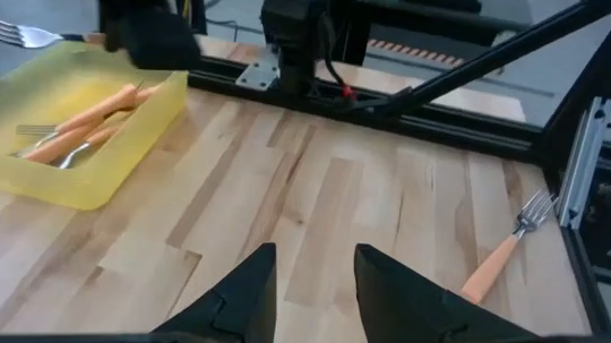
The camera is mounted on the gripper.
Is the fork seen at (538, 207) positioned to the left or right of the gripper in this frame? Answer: right
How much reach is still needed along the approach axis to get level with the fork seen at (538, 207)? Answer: 30.9 centimetres
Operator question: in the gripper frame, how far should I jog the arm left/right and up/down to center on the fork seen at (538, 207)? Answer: right: 29.4 centimetres, down: 10.8 centimetres
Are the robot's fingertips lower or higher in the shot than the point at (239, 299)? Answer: higher
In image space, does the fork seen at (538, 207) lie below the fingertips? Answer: no
